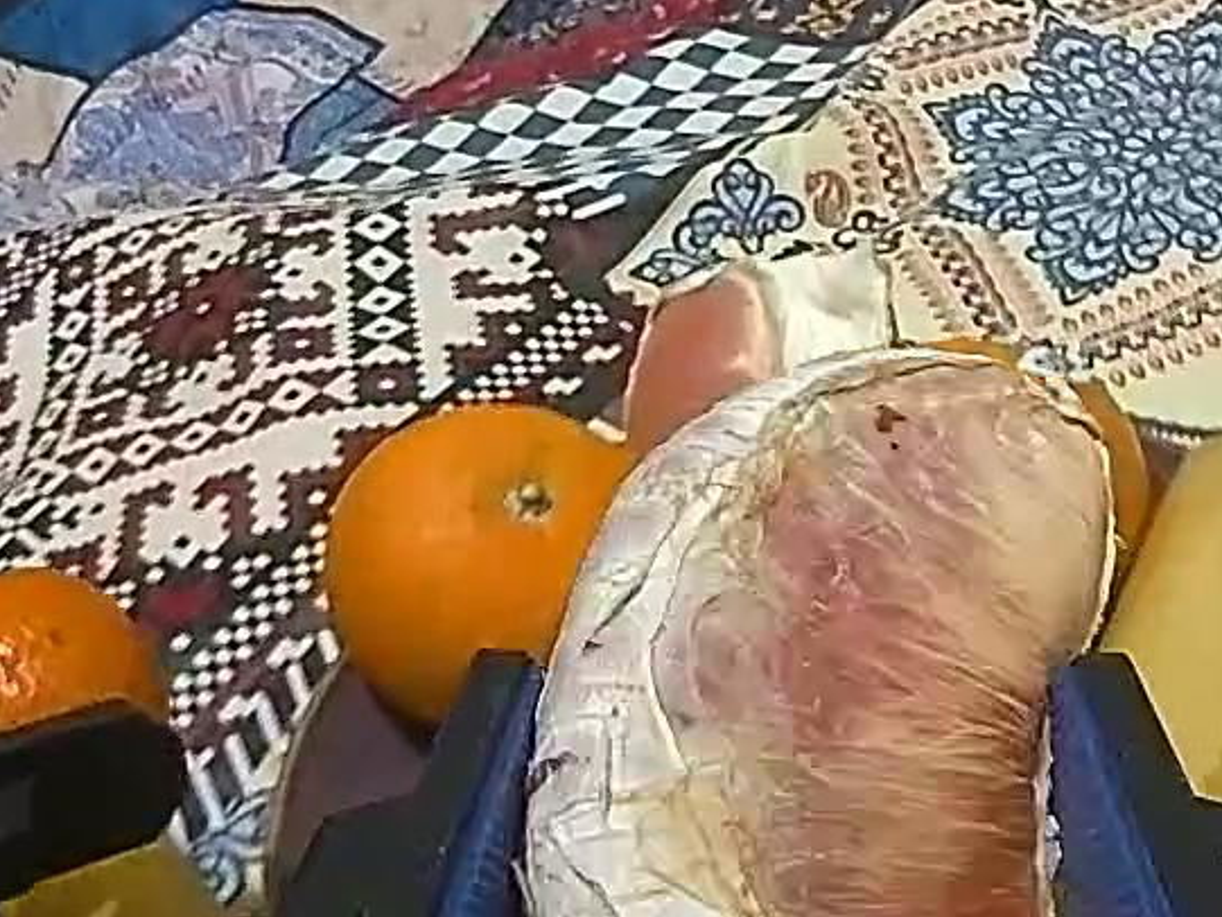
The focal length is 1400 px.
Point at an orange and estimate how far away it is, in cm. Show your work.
Pixel: (459, 527)
Endpoints: (388, 703), (514, 405)
Size in pixels = √((514 − 388)² + (703 − 405)²) = 324 px
True size ≈ 5.7 cm
Depth = focal length × true size ÷ size in pixels = 1400 × 5.7 ÷ 324 = 24.6 cm
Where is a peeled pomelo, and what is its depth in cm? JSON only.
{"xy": [784, 780], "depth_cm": 10.5}
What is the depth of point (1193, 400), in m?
0.310
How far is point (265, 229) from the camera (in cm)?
37.3
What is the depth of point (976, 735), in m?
0.113
